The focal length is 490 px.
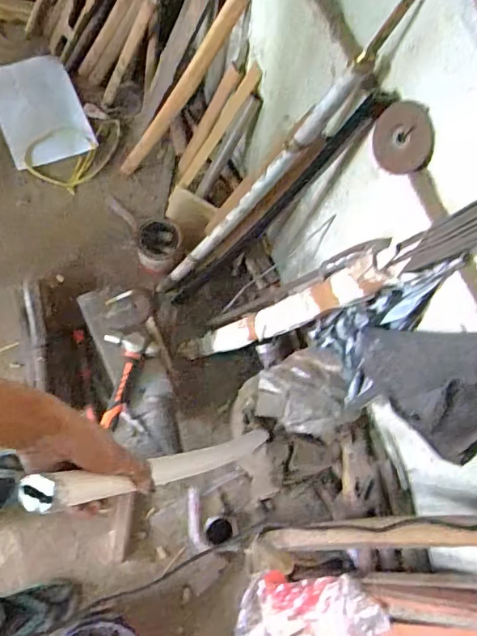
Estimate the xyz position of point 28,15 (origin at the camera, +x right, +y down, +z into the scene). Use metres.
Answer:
(-0.615, -0.885, 1.447)

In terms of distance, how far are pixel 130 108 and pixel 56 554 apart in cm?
115.9

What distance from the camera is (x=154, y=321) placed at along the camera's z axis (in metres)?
1.256

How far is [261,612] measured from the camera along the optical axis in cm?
105.9

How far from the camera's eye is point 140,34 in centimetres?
128.5

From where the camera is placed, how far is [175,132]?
1.391 meters

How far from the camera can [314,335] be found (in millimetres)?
1037

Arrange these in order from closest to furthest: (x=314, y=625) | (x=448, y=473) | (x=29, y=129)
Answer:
(x=448, y=473) → (x=314, y=625) → (x=29, y=129)

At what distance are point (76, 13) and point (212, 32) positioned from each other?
0.491 meters

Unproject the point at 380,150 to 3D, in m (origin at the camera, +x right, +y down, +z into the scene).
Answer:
(0.220, -0.259, 0.766)

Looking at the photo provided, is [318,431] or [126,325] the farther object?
[126,325]

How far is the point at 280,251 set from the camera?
4.073ft

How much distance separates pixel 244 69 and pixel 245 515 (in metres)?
1.024

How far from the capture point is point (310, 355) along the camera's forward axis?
43.01 inches

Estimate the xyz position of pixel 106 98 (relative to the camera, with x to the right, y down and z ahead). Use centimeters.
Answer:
(-37.9, -62.9, 141.6)

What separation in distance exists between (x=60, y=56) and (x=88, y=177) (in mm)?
379

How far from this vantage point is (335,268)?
34.49 inches

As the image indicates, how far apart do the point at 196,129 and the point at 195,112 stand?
2.25 inches

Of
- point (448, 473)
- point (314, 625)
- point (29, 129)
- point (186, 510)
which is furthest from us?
point (29, 129)

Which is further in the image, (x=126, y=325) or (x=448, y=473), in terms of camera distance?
(x=126, y=325)

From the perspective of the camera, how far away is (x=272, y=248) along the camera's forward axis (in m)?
1.258

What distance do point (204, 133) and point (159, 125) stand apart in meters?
0.149

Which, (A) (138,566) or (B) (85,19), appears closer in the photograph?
(A) (138,566)
